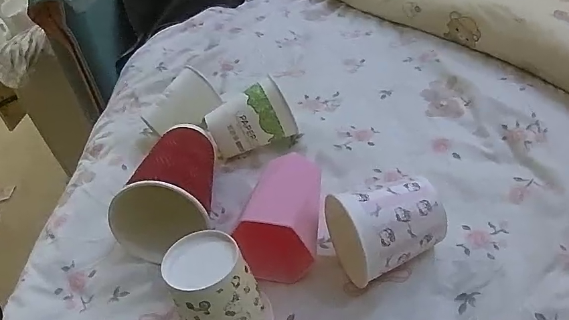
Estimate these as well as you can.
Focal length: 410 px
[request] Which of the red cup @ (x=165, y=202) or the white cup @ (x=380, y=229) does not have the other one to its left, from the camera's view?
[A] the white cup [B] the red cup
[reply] B
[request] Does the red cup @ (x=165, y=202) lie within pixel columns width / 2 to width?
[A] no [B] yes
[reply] A
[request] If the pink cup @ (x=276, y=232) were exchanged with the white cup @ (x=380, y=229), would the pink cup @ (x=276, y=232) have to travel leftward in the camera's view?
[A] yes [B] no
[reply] B
